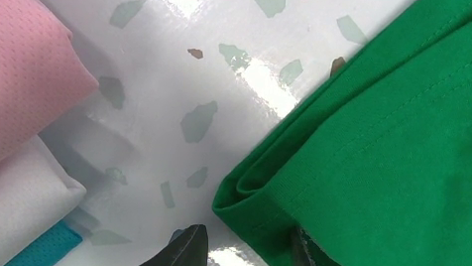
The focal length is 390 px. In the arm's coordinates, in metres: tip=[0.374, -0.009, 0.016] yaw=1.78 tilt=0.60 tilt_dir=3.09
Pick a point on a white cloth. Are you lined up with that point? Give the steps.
White cloth: at (1, 212)
Where the gripper would land if lowered straight down: (246, 231)
Gap right in the picture ≈ -0.068 m
Gap up in the picture ≈ 0.025 m
Picture right, in the arm's axes = (cos(yaw), sin(yaw)) = (cos(1.78), sin(1.78)) = (-0.208, 0.978)
Picture up, in the arm's axes = (-sin(yaw), cos(yaw)) = (-0.978, -0.208)
Move = gap right × picture right + gap up × picture up = -0.068 × (-0.208, 0.978) + 0.025 × (-0.978, -0.208) = (-0.010, -0.072) m
Goal = tip + move = (0.374, -0.009) + (-0.010, -0.072) = (0.364, -0.081) m
Length of the move = √((-0.010)² + (-0.072)²) = 0.073 m
Lined up (within 0.02 m)? 0.073 ≥ 0.02, so no
